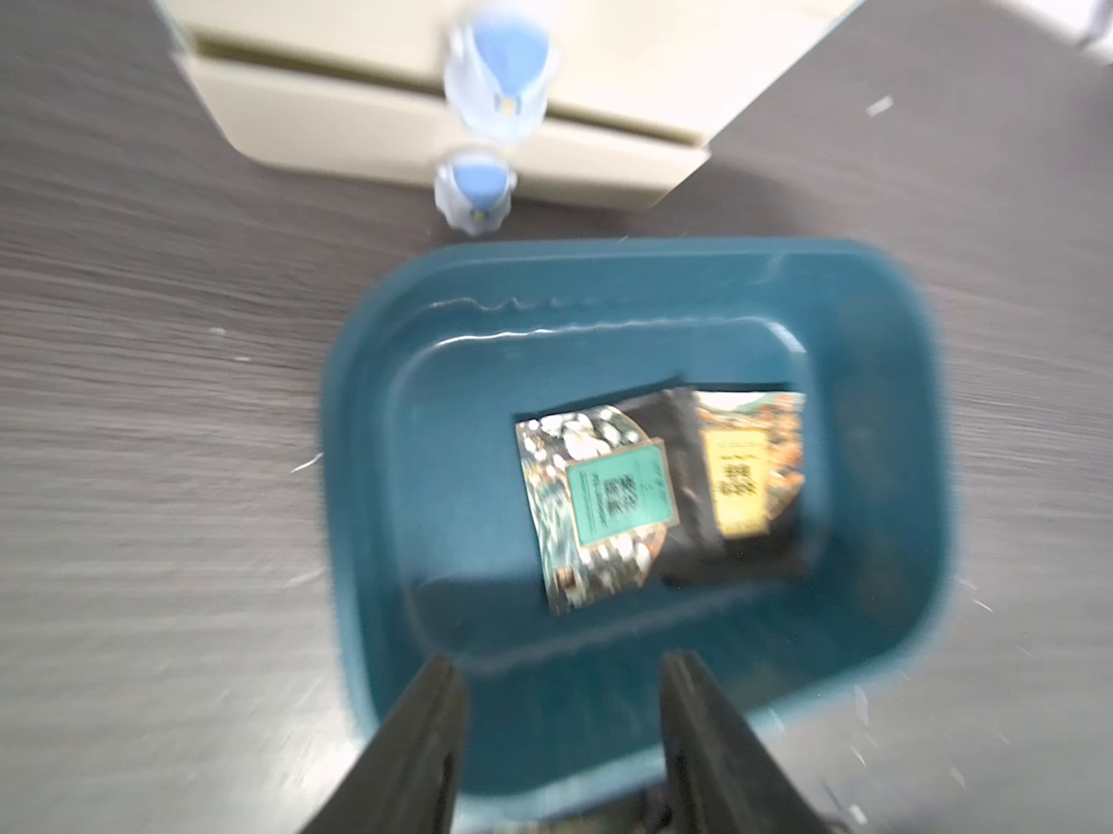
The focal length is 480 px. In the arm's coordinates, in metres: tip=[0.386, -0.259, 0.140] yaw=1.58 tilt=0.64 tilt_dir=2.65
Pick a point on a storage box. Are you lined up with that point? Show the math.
Storage box: at (374, 446)
Going straight down, the gripper lands at: (460, 564)
Gap right in the image ≈ -0.035 m
Gap up in the image ≈ 0.046 m
Image right, in the arm's axes = (cos(yaw), sin(yaw)) = (cos(1.58), sin(1.58)) = (-0.009, 1.000)
Image up, in the arm's axes = (-sin(yaw), cos(yaw)) = (-1.000, -0.009)
Move = gap right × image right + gap up × image up = -0.035 × (-0.009, 1.000) + 0.046 × (-1.000, -0.009) = (-0.046, -0.035) m
New position = tip + move = (0.386, -0.259) + (-0.046, -0.035) = (0.340, -0.294) m
Length of the move = √((-0.046)² + (-0.035)²) = 0.058 m
Lined up (within 0.02 m)? 0.058 ≥ 0.02, so no
